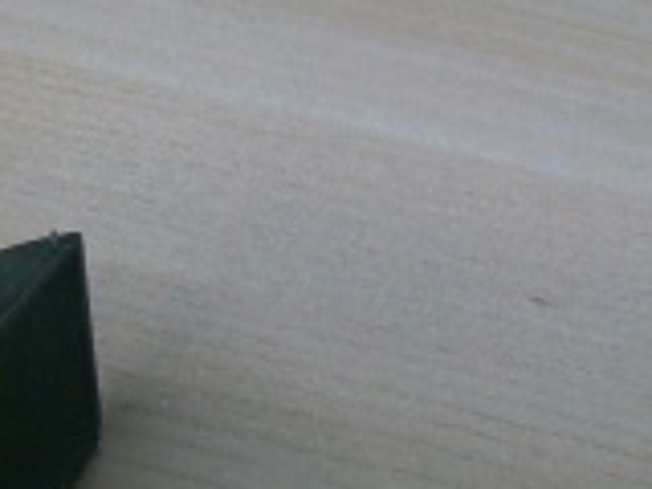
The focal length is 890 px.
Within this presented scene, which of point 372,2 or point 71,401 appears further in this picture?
point 372,2

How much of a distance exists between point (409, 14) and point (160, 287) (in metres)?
0.054

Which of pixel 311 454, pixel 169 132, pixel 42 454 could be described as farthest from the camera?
pixel 169 132

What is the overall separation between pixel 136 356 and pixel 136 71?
0.043 m

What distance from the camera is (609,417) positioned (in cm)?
10.0

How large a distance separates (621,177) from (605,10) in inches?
1.14

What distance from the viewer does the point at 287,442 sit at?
0.332ft

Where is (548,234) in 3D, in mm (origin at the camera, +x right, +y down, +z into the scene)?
(28, -1, 112)

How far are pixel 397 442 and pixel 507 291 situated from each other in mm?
23

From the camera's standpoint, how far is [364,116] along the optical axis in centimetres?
12.1

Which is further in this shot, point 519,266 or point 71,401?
point 519,266

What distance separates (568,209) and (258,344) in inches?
1.69

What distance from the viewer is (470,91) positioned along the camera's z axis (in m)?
0.122

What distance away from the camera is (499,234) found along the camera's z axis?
0.112 m

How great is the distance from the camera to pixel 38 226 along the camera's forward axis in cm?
11.6

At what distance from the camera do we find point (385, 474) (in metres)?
0.099

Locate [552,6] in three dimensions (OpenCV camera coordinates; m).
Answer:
(0.034, -0.035, 0.129)

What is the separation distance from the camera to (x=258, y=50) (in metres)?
0.127

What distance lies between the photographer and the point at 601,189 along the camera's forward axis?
0.374 ft

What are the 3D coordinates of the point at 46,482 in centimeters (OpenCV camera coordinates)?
(-2.4, 2.1, 7.9)

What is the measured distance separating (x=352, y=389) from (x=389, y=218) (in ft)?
0.076

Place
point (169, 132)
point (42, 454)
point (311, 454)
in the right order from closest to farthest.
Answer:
1. point (42, 454)
2. point (311, 454)
3. point (169, 132)

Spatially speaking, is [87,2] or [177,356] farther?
[87,2]
